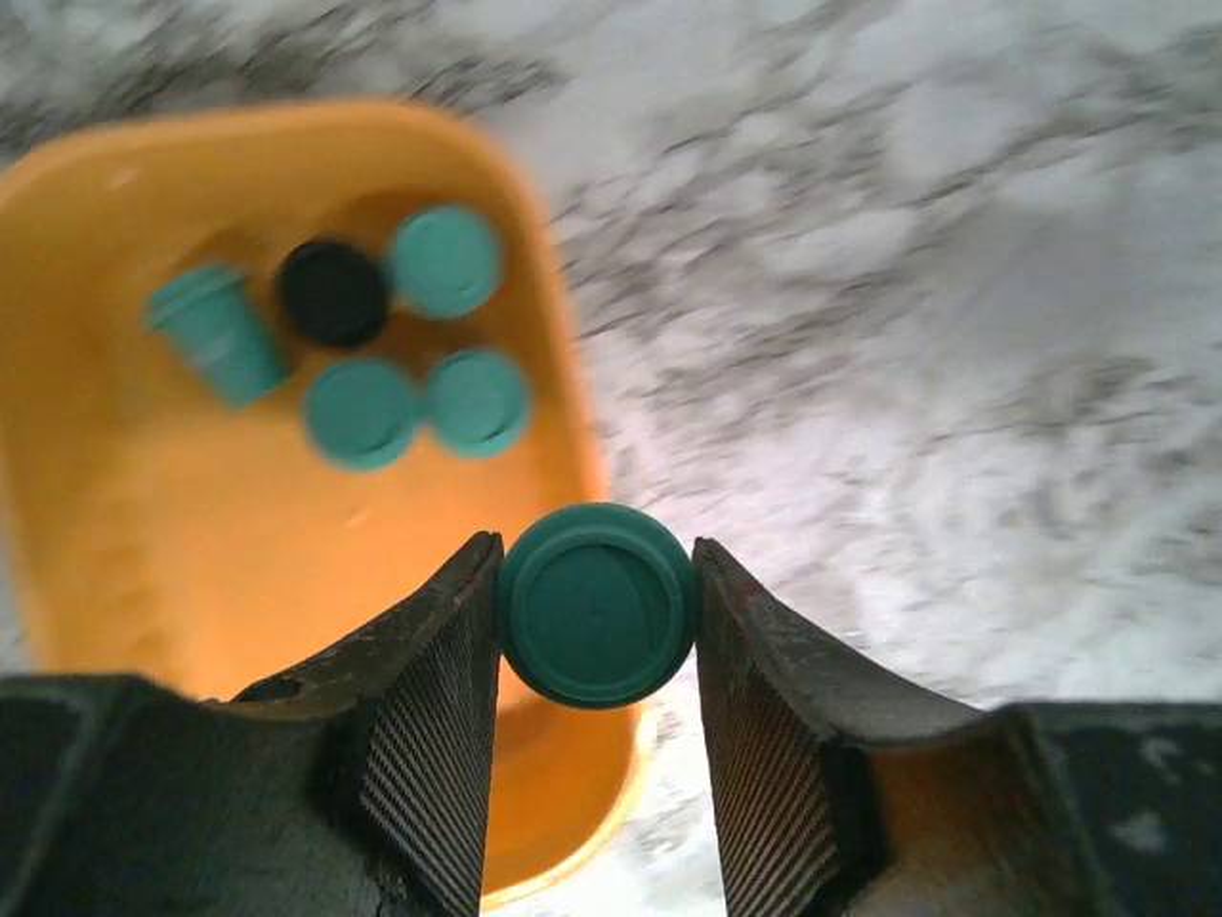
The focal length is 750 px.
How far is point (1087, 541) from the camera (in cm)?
35.2
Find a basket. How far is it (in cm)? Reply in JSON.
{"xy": [136, 514], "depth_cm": 25.6}
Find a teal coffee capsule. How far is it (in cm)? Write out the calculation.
Position in the image: (596, 604)
Opposite edges: (597, 505), (597, 709)
Apparent span = 709 - 505 = 204 px
Physical span ≈ 3.6 cm
Distance = focal length * physical span / apparent span = 750 * 3.6 / 204 = 13.2 cm
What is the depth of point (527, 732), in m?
0.288
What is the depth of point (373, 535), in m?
0.277
